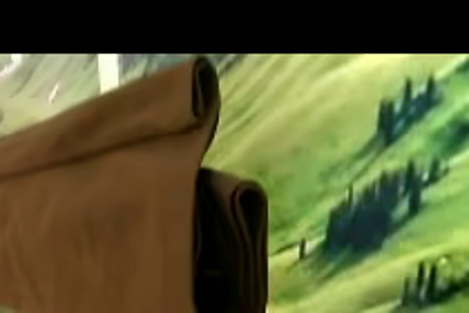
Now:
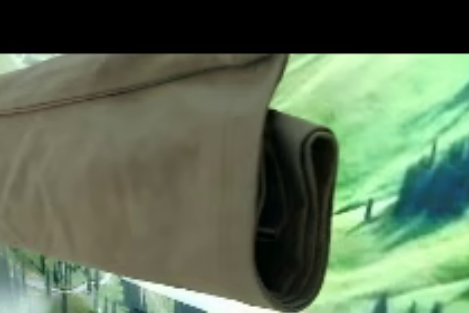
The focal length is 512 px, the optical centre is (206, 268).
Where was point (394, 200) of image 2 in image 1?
[322, 238]
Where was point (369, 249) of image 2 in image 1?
[307, 282]
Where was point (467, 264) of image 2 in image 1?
[389, 289]
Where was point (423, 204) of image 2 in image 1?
[347, 240]
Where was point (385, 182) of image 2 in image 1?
[313, 223]
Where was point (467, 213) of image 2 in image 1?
[385, 245]
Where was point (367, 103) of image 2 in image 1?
[292, 157]
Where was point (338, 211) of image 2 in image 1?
[276, 251]
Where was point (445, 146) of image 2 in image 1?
[360, 190]
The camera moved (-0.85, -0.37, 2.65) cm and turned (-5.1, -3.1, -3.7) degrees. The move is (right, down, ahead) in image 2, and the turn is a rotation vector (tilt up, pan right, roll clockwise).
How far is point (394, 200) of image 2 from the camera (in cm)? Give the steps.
Match in image 1: (322, 238)
Lens distortion: small
Corrected for the turn = (322, 238) rotated by (5.1, 3.1, 3.7) degrees = (356, 200)
Disparity in x = 356 − 394 = -38 px
Pixels from centre = 356 − 206 = 150 px
Depth = (focal length × move right − pixels from centre × move ahead) ÷ disparity = (512 × (-0.85) − 150 × 2.65) ÷ (-38) = (-435.2 − 397.5) ÷ (-38) = -832.7 ÷ (-38) = 21.9 cm
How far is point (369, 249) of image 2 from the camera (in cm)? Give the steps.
Match in image 1: (307, 282)
Lens distortion: small
Corrected for the turn = (307, 282) rotated by (5.1, 3.1, 3.7) degrees = (337, 244)
Disparity in x = 337 − 369 = -32 px
Pixels from centre = 337 − 206 = 131 px
Depth = (focal length × move right − pixels from centre × move ahead) ÷ disparity = (512 × (-0.85) − 131 × 2.65) ÷ (-32) = (-435.2 − 347.15) ÷ (-32) = -782.35 ÷ (-32) = 24.4 cm
